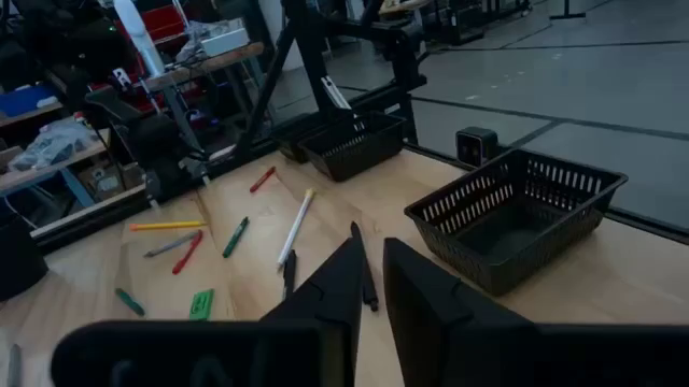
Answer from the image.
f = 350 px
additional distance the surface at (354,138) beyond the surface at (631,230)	341 mm
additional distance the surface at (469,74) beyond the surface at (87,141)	1583 mm
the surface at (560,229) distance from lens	277 mm
